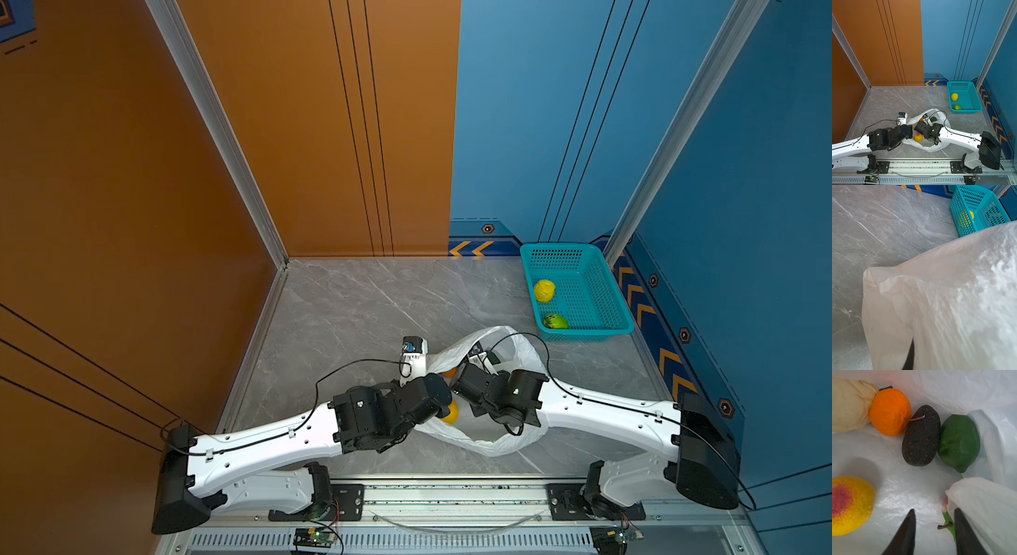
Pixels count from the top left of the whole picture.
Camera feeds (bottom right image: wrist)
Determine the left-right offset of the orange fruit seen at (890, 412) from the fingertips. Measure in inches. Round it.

left 2 inches

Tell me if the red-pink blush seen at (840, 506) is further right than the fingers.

no

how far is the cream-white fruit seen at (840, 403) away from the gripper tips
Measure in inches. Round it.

roughly 6 inches

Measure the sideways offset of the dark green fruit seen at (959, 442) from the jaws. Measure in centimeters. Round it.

right 3 centimeters

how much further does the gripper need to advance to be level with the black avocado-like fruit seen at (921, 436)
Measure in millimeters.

roughly 85 millimeters

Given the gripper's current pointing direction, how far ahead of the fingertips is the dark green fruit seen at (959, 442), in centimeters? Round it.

roughly 8 centimeters

